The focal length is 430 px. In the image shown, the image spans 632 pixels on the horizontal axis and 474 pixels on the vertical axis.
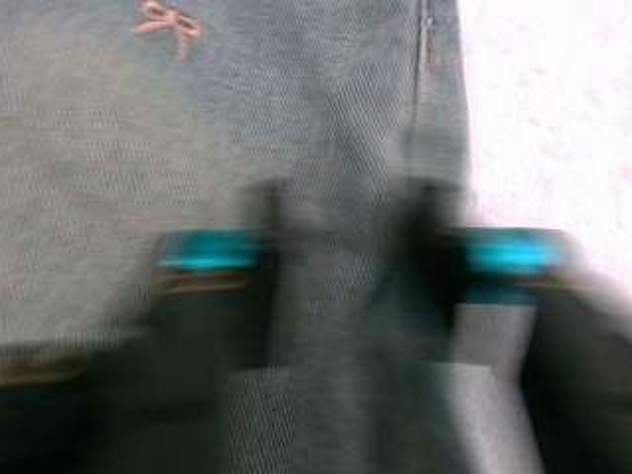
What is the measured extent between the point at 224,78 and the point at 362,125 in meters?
0.05

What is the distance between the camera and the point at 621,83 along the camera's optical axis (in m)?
0.14

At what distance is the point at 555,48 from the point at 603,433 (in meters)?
0.14

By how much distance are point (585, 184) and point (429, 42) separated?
2.60 inches

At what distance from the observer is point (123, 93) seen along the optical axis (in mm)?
133

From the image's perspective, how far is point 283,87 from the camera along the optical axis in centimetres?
13.5

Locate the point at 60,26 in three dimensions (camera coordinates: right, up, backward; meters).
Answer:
(-0.085, 0.070, -0.141)

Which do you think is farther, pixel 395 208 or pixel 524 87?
pixel 524 87

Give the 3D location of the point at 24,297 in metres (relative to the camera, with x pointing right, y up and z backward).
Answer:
(-0.069, -0.014, -0.100)

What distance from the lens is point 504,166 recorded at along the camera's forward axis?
0.13 metres

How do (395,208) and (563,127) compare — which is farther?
(563,127)

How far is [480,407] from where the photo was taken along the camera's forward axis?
94 millimetres

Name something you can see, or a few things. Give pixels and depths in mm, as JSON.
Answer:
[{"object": "cloth", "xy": [166, 22], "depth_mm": 142}]

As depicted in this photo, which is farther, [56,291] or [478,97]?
[478,97]

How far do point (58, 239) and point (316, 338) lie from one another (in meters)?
0.07

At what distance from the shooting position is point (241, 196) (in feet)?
0.37

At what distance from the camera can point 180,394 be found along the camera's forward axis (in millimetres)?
54

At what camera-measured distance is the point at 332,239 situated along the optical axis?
0.11m
